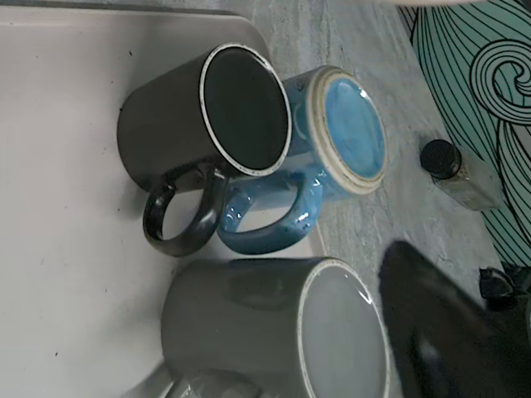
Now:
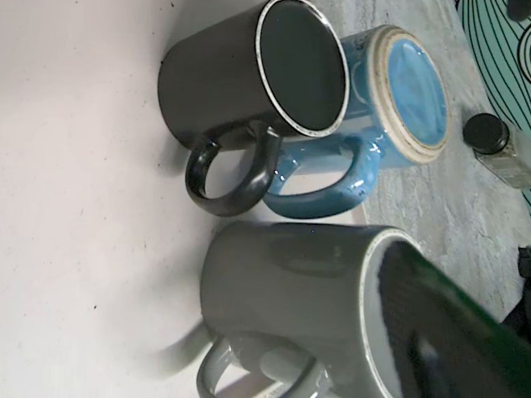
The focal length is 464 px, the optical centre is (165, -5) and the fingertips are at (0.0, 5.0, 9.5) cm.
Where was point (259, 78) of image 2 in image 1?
[203, 124]
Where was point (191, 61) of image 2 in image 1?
[145, 109]
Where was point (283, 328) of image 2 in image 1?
[238, 364]
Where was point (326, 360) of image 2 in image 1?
[272, 391]
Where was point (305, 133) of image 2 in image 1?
[248, 173]
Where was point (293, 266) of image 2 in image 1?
[246, 301]
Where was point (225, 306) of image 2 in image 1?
[184, 345]
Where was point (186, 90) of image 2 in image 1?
[142, 136]
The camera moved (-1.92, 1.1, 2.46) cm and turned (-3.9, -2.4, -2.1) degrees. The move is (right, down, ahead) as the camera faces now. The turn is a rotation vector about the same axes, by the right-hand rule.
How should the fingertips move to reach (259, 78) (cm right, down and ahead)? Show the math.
In image 1: (203, 124)
Lens distortion: small
Corrected for the turn = (203, 124) rotated by (3.9, 2.4, 2.1) degrees = (218, 93)
Parallax in x = 218 - 259 = -41 px
Pixels from centre = 218 - 165 = 53 px
Depth = (focal length × move right - pixels from centre × move ahead) / parallax = (464 × (-1.92) - 53 × 2.46) / (-41) = (-890.88 - 130.38) / (-41) = -1021.26 / (-41) = 24.9 cm
Right of the camera ≈ 5.0 cm
Down from the camera ≈ 4.2 cm
From the fingertips = (right, down, depth) - fingertips = (5.0, 4.2, 24.9) - (0.0, 5.0, 9.5) = (5.0, -0.8, 15.4) cm
If I closed now, would that point be between the fingertips? no
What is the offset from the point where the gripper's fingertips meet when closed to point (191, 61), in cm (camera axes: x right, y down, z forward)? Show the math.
In image 1: (145, 109)
Lens distortion: small
Corrected for the turn = (145, 109) rotated by (3.9, 2.4, 2.1) degrees = (161, 75)
Parallax in x = 161 - 191 = -30 px
Pixels from centre = 161 - 165 = -4 px
Depth = (focal length × move right - pixels from centre × move ahead) / parallax = (464 × (-1.92) - (-4) × 2.46) / (-30) = (-890.88 - (-9.84)) / (-30) = -881.04 / (-30) = 29.4 cm
Right of the camera ≈ 1.7 cm
Down from the camera ≈ 3.9 cm
From the fingertips = (right, down, depth) - fingertips = (1.7, 3.9, 29.4) - (0.0, 5.0, 9.5) = (1.7, -1.1, 19.9) cm
If I closed now, would that point be between the fingertips? no
